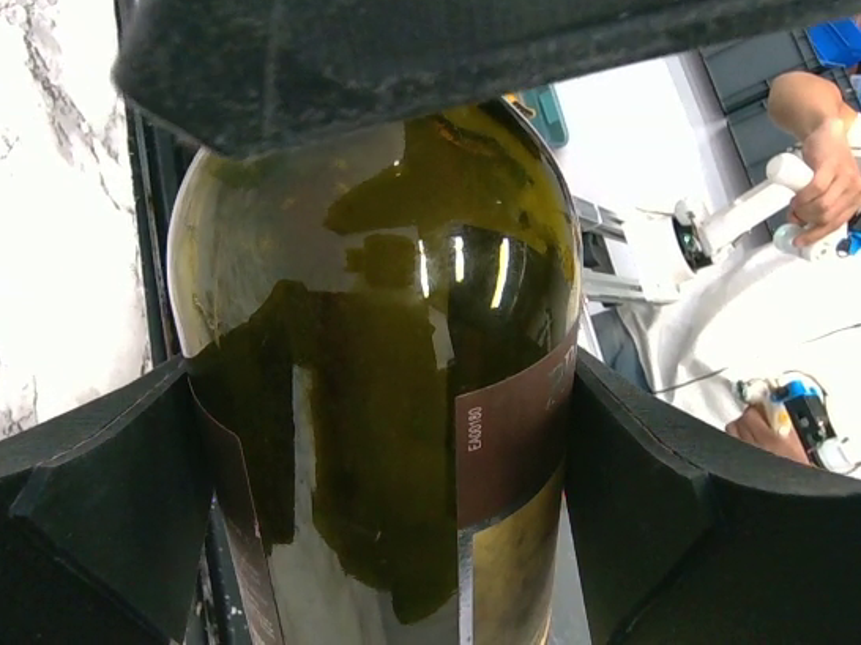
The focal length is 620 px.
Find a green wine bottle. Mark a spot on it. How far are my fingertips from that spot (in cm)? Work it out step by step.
Where the fingertips would meet: at (390, 352), depth ~ 14.9 cm
Green wine bottle: at (376, 283), depth ~ 8.2 cm
Forward = object depth - fingertip depth = 8.2 - 14.9 = -6.7 cm
Right of the fingertips ~ 0.1 cm
Down from the fingertips ~ -1.8 cm
Straight-line distance = sqrt(forward**2 + right**2 + down**2) = sqrt((-6.7)**2 + 0.1**2 + (-1.8)**2) = 6.9 cm
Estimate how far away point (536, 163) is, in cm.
9.7
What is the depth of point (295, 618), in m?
0.11
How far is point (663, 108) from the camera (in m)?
2.11
